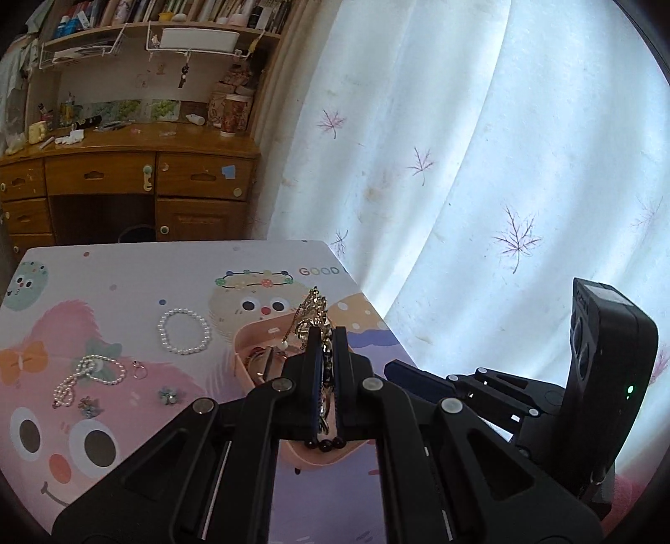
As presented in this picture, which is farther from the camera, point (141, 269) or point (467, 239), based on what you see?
point (141, 269)

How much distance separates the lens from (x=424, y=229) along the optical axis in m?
0.415

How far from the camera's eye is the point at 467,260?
11.01 inches

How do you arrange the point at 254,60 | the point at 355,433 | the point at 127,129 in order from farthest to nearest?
the point at 254,60 > the point at 127,129 > the point at 355,433

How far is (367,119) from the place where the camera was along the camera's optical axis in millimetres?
471

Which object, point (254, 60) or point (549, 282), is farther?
point (254, 60)

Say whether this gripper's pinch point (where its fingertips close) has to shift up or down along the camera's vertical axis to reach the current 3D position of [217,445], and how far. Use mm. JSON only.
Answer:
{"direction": "down", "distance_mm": 21}

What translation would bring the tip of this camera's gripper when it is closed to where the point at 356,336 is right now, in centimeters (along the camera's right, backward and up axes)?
(4.3, -25.6, -8.0)

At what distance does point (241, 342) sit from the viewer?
283mm

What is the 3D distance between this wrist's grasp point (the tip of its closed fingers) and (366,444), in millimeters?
217

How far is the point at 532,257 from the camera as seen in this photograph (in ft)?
0.691

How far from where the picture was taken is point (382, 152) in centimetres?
38.1

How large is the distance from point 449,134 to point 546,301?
289 mm

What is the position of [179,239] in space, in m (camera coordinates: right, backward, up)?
(-0.565, -0.858, 0.085)

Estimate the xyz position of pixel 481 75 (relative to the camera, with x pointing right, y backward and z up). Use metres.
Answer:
(0.238, -0.268, 0.292)

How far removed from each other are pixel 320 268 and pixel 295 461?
1.177ft

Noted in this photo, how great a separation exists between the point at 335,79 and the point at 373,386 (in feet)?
1.784

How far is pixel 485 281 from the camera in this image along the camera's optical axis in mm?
264

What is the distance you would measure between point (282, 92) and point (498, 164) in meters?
0.734

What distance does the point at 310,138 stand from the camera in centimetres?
49.7

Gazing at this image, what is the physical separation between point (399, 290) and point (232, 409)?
0.393m

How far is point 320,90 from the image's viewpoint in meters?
0.441

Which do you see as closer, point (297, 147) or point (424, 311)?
point (424, 311)

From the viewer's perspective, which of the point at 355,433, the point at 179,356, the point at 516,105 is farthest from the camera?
the point at 179,356

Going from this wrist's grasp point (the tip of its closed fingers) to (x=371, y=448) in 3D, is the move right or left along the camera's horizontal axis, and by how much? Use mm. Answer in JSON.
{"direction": "right", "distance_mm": 51}

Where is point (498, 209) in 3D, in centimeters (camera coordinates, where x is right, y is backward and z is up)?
(18.9, -23.8, 5.9)

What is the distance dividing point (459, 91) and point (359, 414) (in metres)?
0.437
